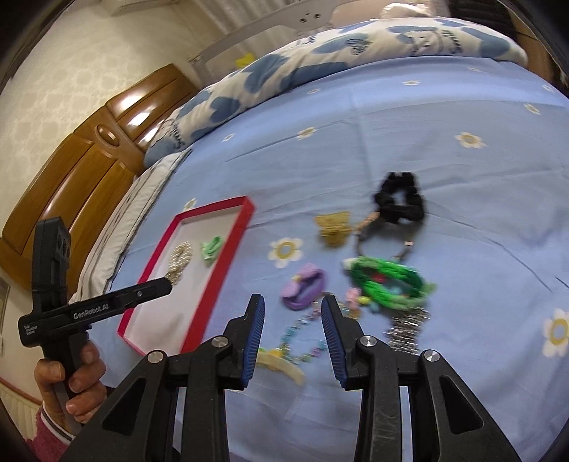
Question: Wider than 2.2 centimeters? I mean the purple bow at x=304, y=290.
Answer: yes

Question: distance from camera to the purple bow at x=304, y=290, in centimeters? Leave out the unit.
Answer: 22.2

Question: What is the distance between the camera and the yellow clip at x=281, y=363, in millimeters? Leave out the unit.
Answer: 177

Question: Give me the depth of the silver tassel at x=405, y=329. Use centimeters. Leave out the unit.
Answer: 15.4

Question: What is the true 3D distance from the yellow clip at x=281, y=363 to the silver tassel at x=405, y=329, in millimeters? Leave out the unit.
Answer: 113

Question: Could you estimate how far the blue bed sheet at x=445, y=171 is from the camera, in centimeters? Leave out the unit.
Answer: 22.5

